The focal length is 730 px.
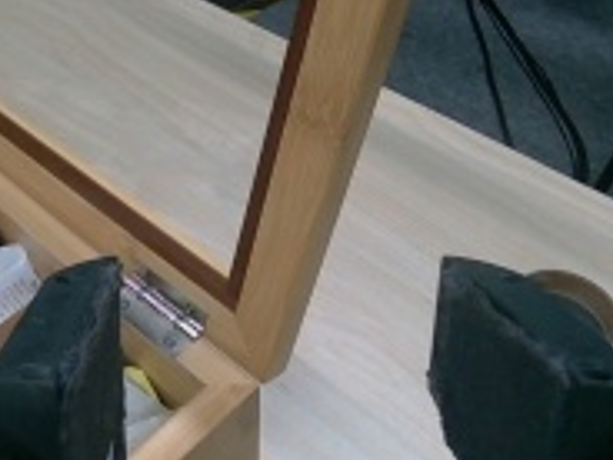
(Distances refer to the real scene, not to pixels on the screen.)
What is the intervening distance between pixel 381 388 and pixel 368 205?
11.2cm

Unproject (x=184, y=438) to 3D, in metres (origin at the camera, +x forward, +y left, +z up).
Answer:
(0.216, 0.037, -0.064)

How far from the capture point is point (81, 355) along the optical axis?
0.242ft

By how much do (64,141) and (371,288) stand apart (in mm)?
162

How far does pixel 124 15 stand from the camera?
234 millimetres

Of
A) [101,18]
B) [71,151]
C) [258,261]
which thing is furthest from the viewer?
[71,151]

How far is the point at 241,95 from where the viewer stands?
21.5cm

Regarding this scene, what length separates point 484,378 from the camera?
0.275ft

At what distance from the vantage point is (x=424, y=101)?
4.866 ft

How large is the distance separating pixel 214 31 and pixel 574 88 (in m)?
1.439

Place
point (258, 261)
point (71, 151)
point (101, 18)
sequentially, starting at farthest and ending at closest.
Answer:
point (71, 151)
point (101, 18)
point (258, 261)

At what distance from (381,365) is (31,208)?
166mm

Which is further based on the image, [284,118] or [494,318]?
[284,118]

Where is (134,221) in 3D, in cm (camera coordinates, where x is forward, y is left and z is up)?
(25.5, 6.2, 0.3)

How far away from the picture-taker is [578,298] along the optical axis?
361mm

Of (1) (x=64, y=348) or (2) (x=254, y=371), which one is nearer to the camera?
(1) (x=64, y=348)

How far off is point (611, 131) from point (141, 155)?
53.16 inches

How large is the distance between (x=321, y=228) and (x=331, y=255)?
0.539 ft

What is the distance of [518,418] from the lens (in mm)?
77

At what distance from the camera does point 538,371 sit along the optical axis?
2.92 inches

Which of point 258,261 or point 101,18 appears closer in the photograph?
point 258,261

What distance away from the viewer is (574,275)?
37.0 centimetres

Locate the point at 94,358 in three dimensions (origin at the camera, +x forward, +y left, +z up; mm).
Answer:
(78, 24, -14)
